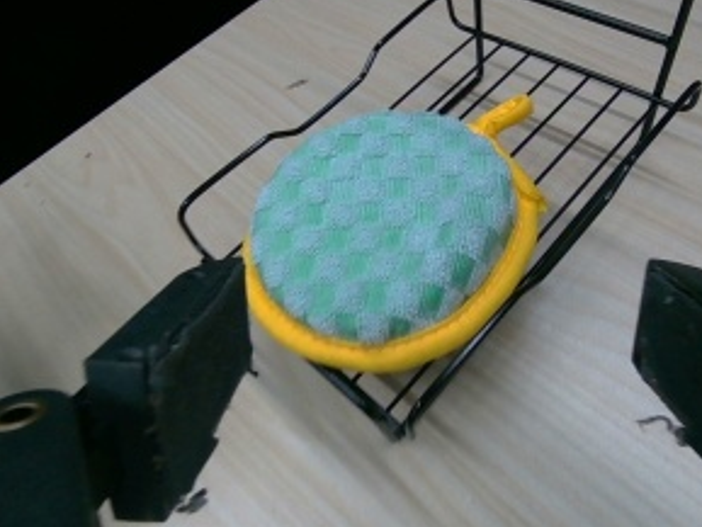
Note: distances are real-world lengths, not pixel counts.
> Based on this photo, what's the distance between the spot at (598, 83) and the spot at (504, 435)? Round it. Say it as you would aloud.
Twenty-one centimetres.
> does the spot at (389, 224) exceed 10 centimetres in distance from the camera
Yes.
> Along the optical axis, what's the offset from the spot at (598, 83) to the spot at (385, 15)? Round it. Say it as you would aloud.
Nine centimetres.
